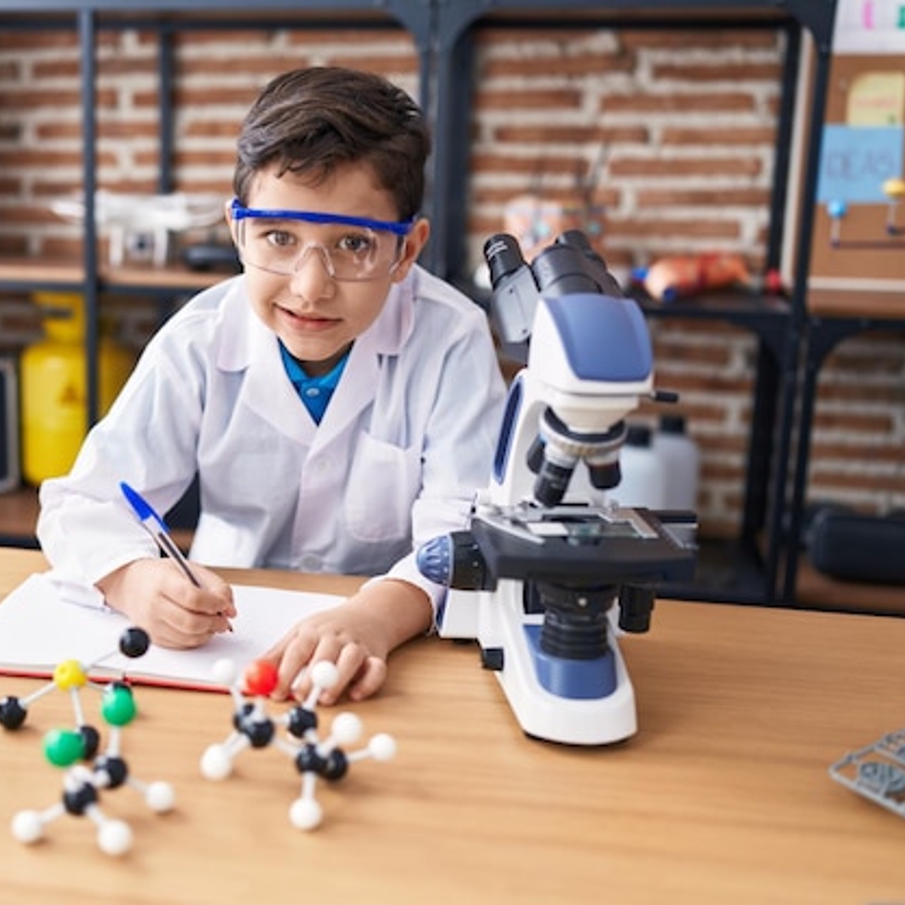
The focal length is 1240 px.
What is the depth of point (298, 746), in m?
0.973
